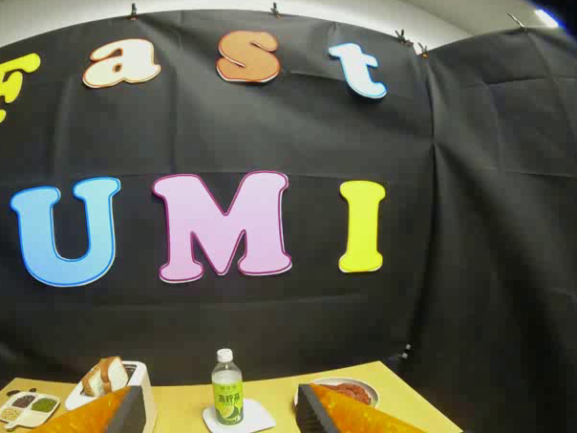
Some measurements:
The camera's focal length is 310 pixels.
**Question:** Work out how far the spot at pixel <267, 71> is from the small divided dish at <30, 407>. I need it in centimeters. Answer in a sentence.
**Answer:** The spot at pixel <267, 71> and the small divided dish at <30, 407> are 128.3cm apart.

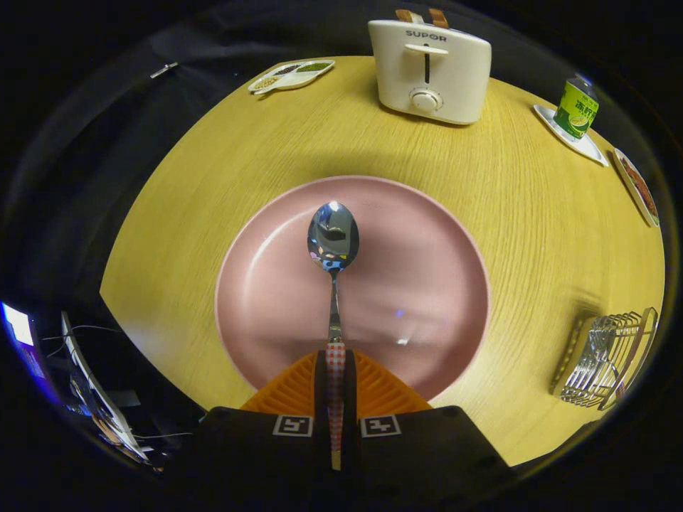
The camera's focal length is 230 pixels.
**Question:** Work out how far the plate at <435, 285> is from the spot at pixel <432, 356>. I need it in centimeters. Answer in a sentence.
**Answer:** The plate at <435, 285> and the spot at pixel <432, 356> are 5.9cm apart.

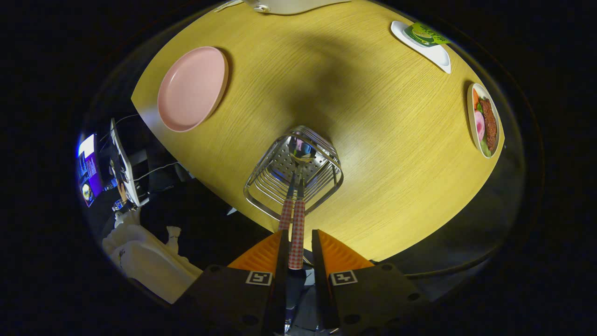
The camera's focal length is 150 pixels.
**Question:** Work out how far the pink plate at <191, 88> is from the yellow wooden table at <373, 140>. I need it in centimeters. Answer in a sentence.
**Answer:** The pink plate at <191, 88> and the yellow wooden table at <373, 140> are 33.9cm apart.

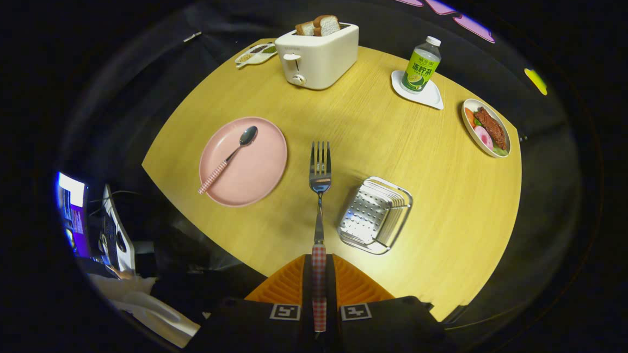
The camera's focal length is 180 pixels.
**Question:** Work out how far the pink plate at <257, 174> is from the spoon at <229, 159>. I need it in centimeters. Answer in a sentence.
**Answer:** The pink plate at <257, 174> and the spoon at <229, 159> are 7.4cm apart.

